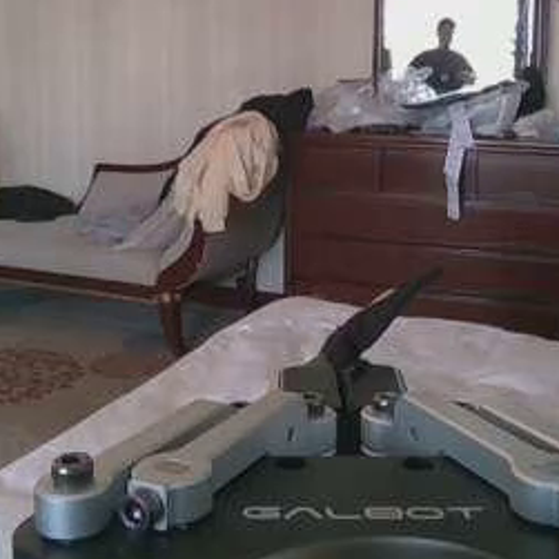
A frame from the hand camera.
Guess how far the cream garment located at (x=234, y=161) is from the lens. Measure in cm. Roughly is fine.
323 centimeters.
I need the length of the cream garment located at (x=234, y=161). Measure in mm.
477 millimeters.
